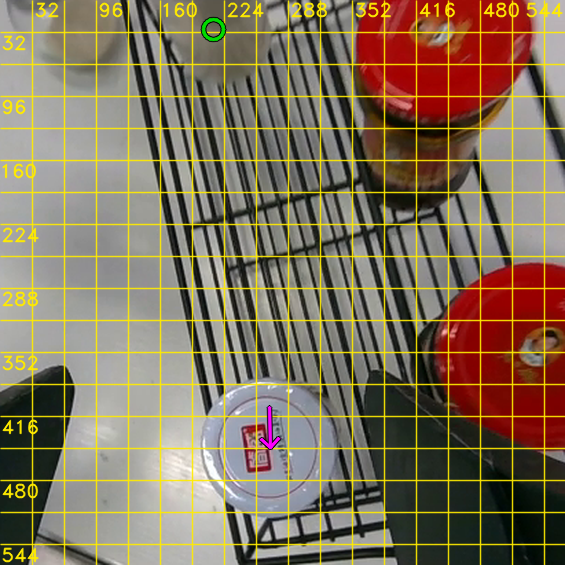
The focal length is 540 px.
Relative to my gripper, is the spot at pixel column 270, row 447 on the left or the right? right
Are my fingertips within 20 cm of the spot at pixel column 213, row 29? no
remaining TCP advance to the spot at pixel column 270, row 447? 3 cm
